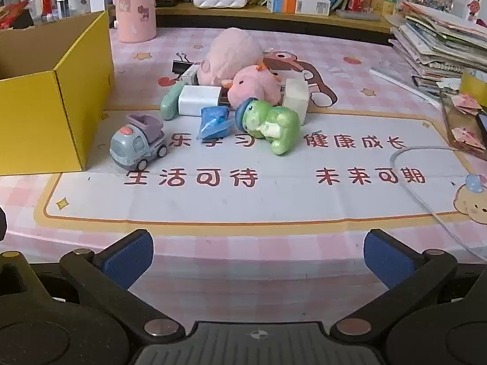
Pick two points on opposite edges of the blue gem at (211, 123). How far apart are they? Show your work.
True size ≈ 4.1 cm
Opposite edges: (199, 125), (235, 121)
Size in the image = √((235 - 199)² + (125 - 121)²) = 36 px
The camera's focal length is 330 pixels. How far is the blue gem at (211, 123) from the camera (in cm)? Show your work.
Distance from the camera = focal length × true size / size in the image = 330 × 4.1 / 36 = 37.6 cm
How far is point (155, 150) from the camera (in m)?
0.339
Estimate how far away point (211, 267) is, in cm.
26.3
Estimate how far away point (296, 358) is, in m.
0.049
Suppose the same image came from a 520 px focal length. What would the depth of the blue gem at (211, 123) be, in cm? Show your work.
Distance from the camera = focal length × true size / size in the image = 520 × 4.1 / 36 = 59.2 cm
